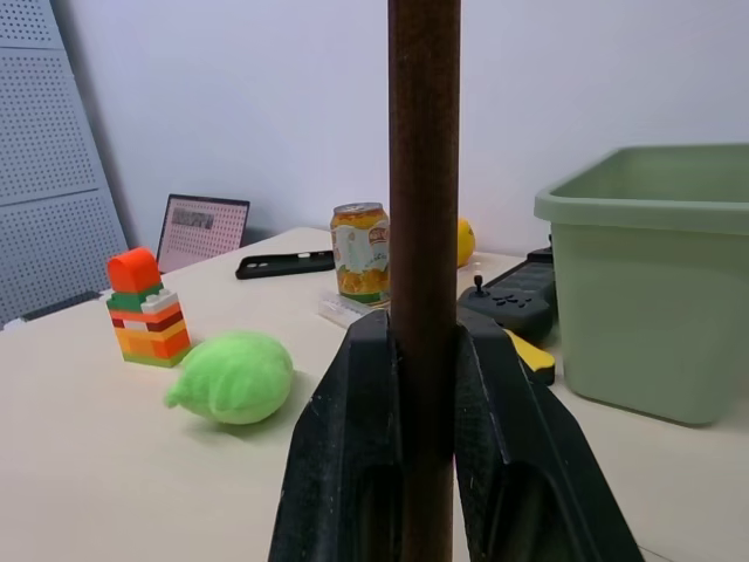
The green plush toy is roughly 8.0 cm across.
From the lens, the pole is about 7.8 cm away.
Between the drink can and the green plush toy, the lens is nearest to the green plush toy.
